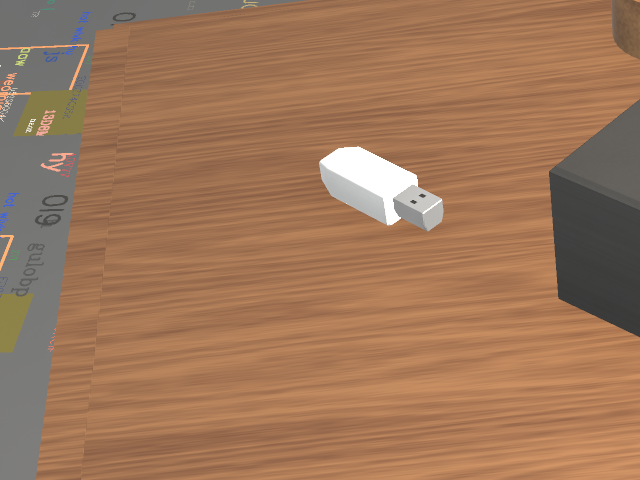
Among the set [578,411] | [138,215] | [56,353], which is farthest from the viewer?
[138,215]

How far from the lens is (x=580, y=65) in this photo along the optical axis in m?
0.602

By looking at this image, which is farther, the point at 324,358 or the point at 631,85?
the point at 631,85

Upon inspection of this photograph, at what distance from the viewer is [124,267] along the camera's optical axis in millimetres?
553

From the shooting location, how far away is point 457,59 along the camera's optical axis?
61.4 centimetres

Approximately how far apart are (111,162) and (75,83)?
0.545 m

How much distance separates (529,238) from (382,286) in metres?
0.044

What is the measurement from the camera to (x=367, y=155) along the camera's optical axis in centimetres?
56.1

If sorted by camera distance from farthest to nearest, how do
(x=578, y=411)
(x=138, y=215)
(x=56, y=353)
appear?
(x=138, y=215) > (x=56, y=353) > (x=578, y=411)

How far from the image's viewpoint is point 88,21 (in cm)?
118.2

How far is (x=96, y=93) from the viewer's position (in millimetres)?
625

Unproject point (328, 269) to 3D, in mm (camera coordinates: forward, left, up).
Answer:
(540, -2, -8)

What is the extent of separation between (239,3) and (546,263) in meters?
0.671

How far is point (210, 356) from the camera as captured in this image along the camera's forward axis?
0.518 meters

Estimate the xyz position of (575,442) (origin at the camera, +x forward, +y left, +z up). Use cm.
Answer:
(47.5, -6.2, -4.9)

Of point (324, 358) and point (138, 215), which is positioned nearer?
point (324, 358)

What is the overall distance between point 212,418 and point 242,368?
1.9 centimetres

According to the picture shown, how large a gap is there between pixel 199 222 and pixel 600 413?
142 millimetres

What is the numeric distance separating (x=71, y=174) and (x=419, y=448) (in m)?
0.605

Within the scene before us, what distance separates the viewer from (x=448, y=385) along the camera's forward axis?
49.7cm

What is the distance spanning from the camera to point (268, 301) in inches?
20.98

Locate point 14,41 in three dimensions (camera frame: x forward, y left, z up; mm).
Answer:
(1175, 184, 119)
